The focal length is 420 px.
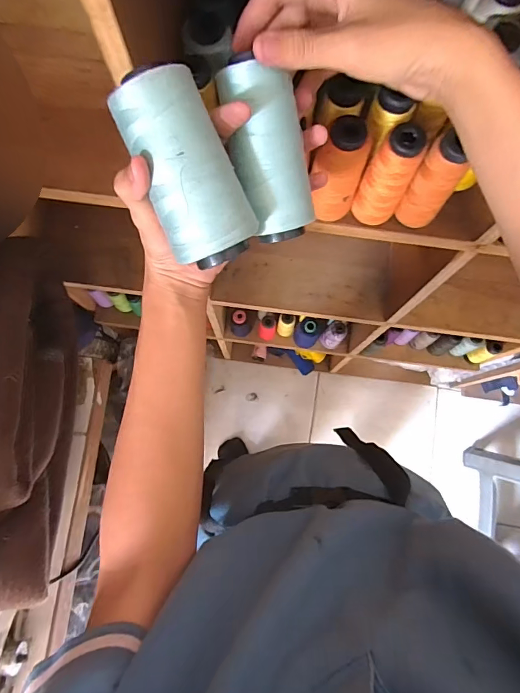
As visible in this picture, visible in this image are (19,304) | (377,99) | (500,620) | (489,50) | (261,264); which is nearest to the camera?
(500,620)

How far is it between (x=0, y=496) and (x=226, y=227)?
369mm

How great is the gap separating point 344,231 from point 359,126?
134 millimetres

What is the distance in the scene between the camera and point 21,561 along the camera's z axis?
1.479 ft

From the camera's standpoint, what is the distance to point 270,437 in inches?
54.22

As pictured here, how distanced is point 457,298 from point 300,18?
604 mm

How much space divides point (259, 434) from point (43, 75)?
109.6 cm

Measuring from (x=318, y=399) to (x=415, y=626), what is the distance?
1.185 metres

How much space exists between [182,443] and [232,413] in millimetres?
1045

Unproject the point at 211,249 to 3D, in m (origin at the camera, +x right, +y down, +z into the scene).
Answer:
(-0.030, -0.060, 0.258)

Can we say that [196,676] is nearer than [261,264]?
Yes

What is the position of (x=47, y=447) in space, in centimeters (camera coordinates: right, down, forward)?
(-26.5, 12.6, 52.0)

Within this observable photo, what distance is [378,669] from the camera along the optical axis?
201 millimetres

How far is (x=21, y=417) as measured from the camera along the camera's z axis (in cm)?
46.5

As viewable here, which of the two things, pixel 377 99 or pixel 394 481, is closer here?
pixel 377 99

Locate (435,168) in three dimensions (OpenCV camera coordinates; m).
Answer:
(0.153, -0.156, 0.364)

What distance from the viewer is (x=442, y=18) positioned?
0.229 m

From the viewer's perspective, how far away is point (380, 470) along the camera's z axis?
415mm

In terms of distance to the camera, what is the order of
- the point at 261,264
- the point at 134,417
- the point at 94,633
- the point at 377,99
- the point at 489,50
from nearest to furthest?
1. the point at 489,50
2. the point at 94,633
3. the point at 134,417
4. the point at 377,99
5. the point at 261,264

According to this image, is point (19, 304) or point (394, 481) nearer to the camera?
point (394, 481)

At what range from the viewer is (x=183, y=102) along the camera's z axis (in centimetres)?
23.4

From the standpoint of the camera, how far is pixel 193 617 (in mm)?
247

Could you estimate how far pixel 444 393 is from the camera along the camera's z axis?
54.19 inches
